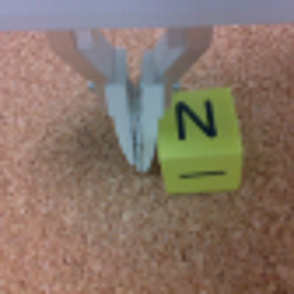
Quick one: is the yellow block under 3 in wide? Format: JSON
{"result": true}
